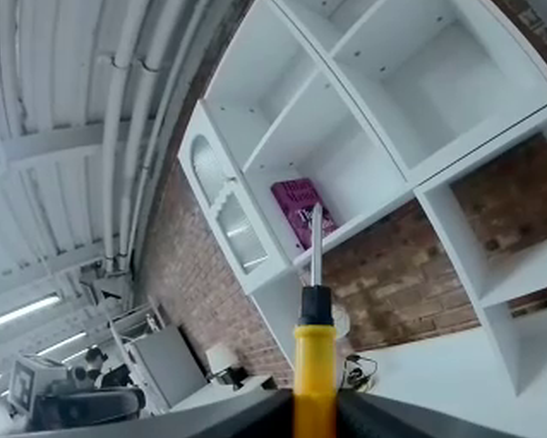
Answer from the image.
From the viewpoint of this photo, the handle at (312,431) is 8 cm away.
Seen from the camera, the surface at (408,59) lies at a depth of 60 cm.
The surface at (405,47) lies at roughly 55 cm from the camera.
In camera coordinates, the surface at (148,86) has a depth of 141 cm.
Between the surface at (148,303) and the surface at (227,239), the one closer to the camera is the surface at (227,239).
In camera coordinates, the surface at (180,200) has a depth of 198 cm.
